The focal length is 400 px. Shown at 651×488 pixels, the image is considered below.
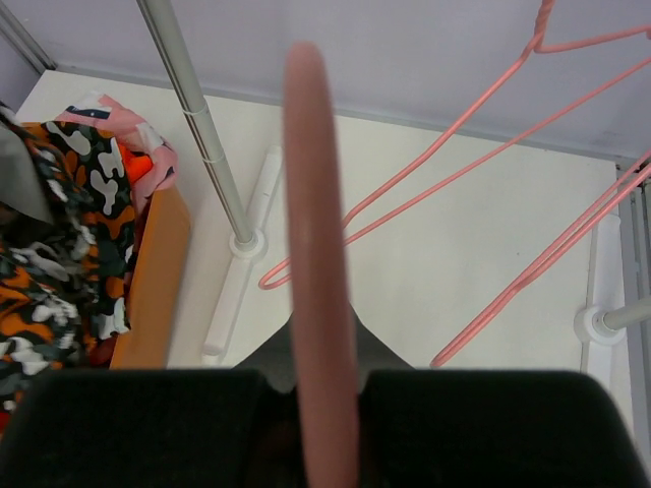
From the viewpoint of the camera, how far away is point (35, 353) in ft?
1.150

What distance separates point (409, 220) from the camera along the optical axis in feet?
2.142

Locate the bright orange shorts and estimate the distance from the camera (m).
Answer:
(130, 161), 0.480 m

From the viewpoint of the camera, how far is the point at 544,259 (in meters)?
0.619

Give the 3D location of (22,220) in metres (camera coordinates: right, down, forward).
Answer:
(-0.288, -0.027, 0.369)

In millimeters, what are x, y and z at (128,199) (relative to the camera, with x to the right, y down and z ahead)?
(-235, -57, 462)

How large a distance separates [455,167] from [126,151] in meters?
0.512

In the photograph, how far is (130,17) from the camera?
0.667m

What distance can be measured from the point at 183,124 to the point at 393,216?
42.4 centimetres

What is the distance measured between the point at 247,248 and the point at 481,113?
1.523 feet

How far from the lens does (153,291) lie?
0.485 metres

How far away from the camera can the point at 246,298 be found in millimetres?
602

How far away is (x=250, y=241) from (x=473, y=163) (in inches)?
15.75

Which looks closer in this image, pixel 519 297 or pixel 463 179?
pixel 519 297

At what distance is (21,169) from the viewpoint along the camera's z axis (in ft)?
1.183

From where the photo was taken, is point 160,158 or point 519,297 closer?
point 160,158

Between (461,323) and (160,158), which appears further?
(461,323)

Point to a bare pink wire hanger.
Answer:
(310, 153)

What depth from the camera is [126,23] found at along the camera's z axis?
26.79 inches
